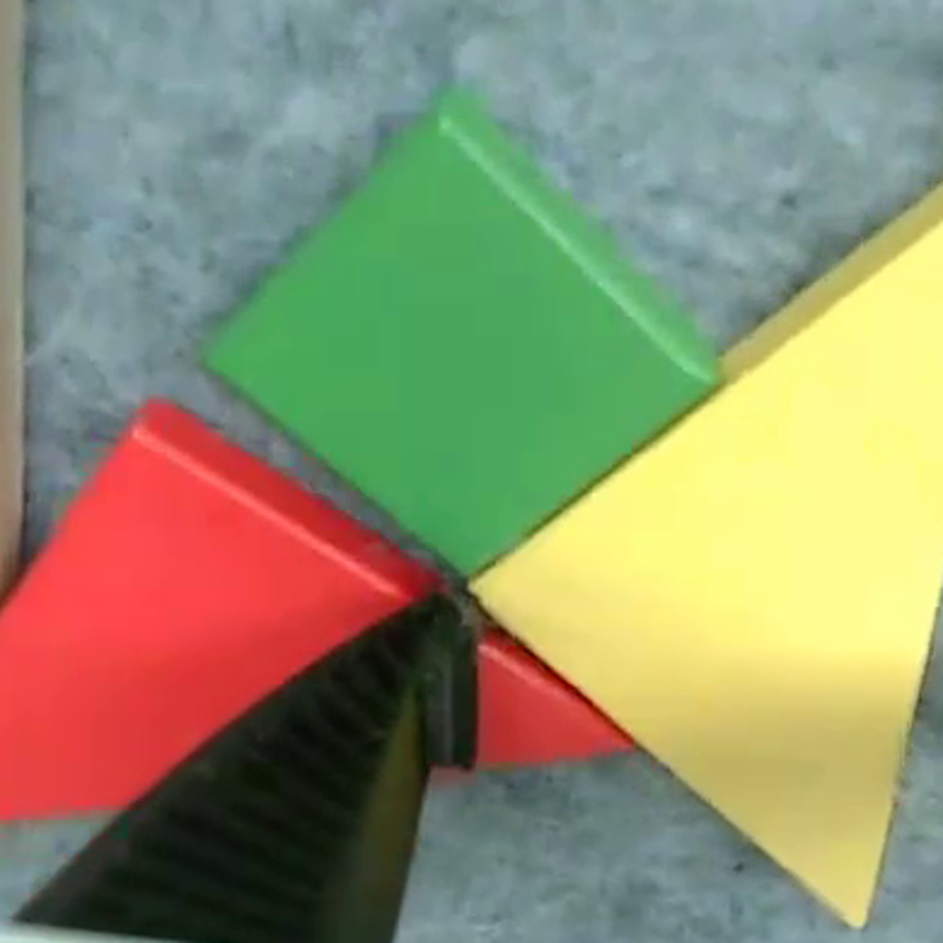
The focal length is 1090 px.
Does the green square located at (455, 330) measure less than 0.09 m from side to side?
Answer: yes
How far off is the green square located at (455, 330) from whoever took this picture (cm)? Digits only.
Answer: 9.8
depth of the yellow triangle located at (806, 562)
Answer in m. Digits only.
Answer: 0.109
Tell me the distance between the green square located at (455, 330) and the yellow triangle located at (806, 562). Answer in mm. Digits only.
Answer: 42
